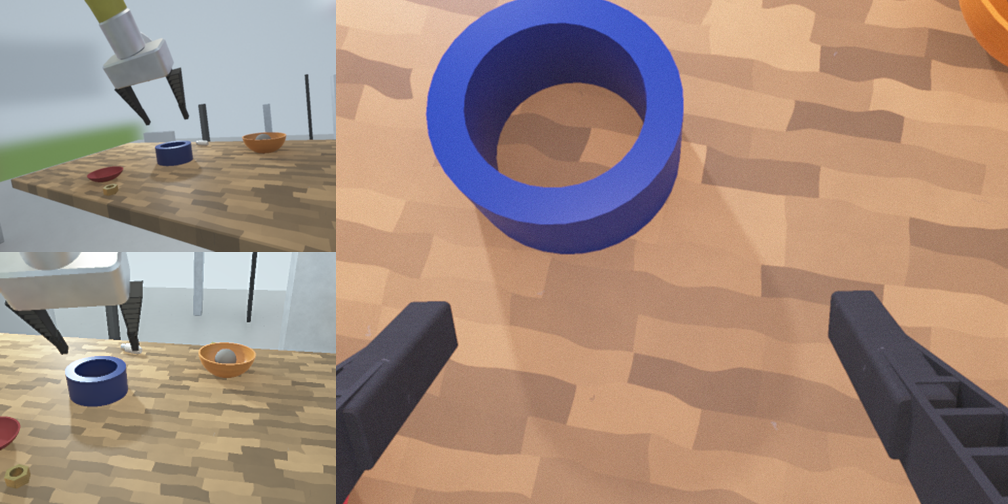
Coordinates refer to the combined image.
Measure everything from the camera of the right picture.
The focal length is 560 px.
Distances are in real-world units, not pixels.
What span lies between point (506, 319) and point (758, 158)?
5.70 inches

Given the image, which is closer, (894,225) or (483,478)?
(483,478)

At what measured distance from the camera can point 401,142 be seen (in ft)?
0.918

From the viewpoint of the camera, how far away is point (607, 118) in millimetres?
285

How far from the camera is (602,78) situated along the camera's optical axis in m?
0.281

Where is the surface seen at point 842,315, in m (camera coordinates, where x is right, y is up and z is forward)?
(0.037, -0.014, 0.122)

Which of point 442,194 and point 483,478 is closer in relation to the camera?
point 483,478

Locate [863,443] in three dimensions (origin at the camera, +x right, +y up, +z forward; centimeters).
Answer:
(8.5, -8.5, 24.8)

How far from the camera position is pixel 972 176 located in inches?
11.04

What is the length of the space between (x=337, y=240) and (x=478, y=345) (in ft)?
0.283

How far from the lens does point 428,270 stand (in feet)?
0.865

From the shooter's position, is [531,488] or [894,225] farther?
[894,225]

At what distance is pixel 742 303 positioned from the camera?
0.861 ft

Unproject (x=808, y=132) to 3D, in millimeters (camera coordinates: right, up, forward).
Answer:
(69, 61, 285)

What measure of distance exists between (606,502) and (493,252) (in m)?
0.124

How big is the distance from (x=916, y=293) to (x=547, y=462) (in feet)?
0.609

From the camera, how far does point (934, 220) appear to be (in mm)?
274

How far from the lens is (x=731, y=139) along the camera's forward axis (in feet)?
0.930

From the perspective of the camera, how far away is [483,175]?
225mm

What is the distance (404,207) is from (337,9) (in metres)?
0.121

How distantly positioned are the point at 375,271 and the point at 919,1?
313 millimetres
